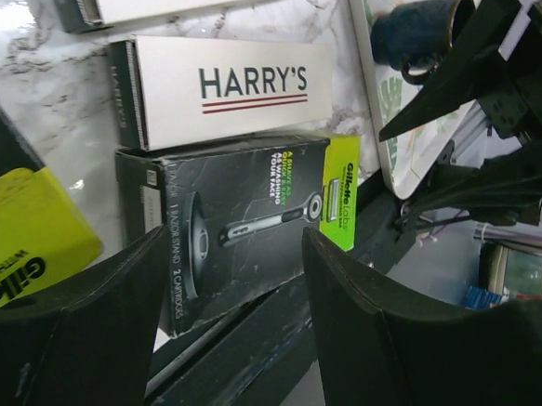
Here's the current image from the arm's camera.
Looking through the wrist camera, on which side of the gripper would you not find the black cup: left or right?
left
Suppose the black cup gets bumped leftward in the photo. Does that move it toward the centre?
yes
